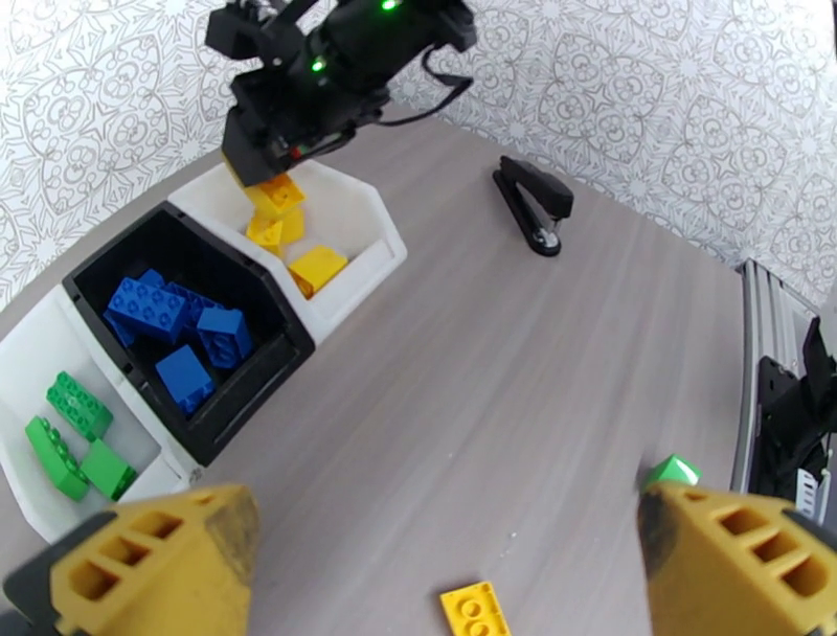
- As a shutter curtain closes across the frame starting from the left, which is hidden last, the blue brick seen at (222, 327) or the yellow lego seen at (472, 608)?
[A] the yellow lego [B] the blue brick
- [A] the yellow lego
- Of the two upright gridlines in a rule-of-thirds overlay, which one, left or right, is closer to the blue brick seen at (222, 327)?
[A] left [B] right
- [A] left
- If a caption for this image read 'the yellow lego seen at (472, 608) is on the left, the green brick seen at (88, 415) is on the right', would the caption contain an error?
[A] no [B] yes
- [B] yes
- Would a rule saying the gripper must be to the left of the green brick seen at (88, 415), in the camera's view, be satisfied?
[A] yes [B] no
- [B] no
